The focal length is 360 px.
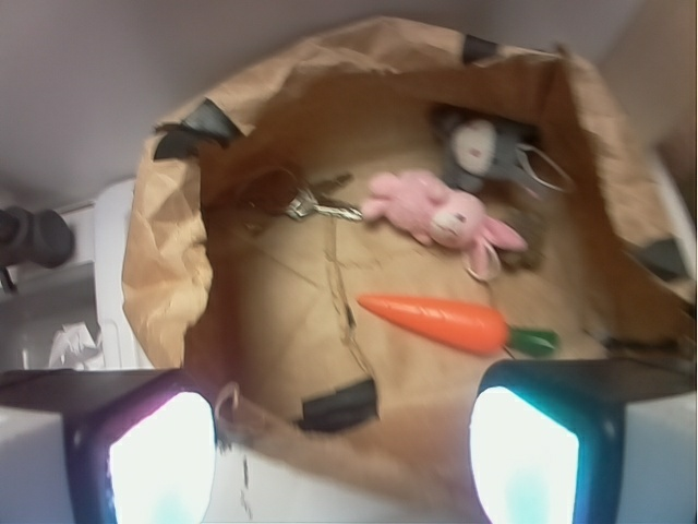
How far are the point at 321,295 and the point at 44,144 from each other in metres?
0.21

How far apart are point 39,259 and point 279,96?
23.8 cm

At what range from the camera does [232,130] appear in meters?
0.17

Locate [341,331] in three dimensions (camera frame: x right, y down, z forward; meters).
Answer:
(0.007, 0.044, 0.245)

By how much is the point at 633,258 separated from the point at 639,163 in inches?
1.71

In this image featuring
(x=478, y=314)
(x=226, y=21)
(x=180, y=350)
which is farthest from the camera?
(x=478, y=314)

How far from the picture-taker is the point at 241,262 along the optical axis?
261 millimetres

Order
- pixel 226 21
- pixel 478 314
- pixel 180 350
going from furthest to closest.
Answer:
1. pixel 478 314
2. pixel 226 21
3. pixel 180 350

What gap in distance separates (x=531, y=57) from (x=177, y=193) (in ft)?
0.54

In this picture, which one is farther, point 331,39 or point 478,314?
point 478,314

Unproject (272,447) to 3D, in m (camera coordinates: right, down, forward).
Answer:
(-0.020, 0.060, 0.119)

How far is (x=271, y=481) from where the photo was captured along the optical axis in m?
0.23

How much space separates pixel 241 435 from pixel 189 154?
117 mm

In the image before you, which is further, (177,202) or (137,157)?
(137,157)

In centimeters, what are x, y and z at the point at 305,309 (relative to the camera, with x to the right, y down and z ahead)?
(-1.8, 2.9, 25.1)

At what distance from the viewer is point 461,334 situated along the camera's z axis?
0.23 m

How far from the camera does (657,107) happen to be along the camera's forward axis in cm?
21.8

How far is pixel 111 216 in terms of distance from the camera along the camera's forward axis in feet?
0.91

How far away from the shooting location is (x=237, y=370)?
0.24 meters

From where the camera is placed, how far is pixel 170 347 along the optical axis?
12.8 cm

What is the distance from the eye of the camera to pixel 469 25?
0.666 feet

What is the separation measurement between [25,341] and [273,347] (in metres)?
0.21

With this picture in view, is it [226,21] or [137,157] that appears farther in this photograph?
[137,157]
